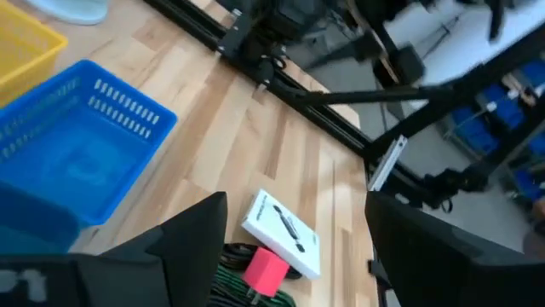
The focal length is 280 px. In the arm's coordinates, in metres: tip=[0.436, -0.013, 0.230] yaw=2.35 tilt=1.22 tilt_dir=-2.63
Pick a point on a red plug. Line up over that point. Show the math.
Red plug: at (267, 269)
Spot straight below the gripper: below the image
Gap right in the image ≈ 0.103 m
Gap up in the image ≈ 0.059 m
Image right, in the arm's axes = (cos(yaw), sin(yaw)) = (cos(2.35), sin(2.35)) = (-0.703, 0.711)
Image up, in the arm's axes = (-sin(yaw), cos(yaw)) = (-0.711, -0.703)
Move = gap right × image right + gap up × image up = 0.103 × (-0.703, 0.711) + 0.059 × (-0.711, -0.703) = (-0.114, 0.032) m
Goal = tip + move = (0.436, -0.013) + (-0.114, 0.032) = (0.322, 0.019) m
Distance to move = √((-0.114)² + 0.032²) = 0.118 m
Lined up to begin with (within 0.02 m)? 0.118 ≥ 0.02, so no
